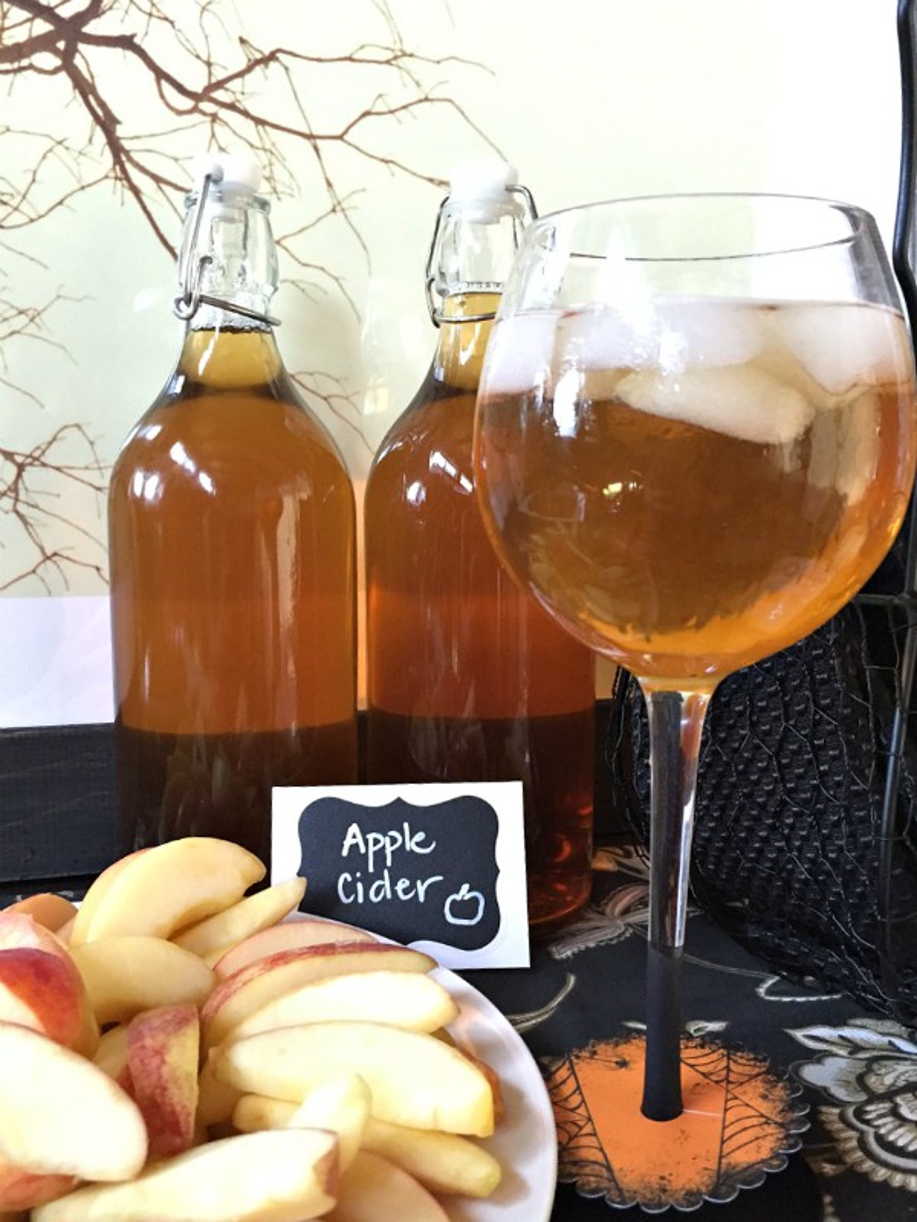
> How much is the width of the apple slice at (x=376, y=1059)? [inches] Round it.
Around 1 inch.
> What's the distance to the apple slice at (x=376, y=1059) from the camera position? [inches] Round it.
Around 16 inches.
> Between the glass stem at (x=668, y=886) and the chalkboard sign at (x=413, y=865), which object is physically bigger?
The glass stem.
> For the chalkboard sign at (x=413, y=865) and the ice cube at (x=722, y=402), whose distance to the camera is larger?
The chalkboard sign.
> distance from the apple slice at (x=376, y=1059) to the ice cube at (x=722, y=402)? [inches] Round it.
Around 7 inches.
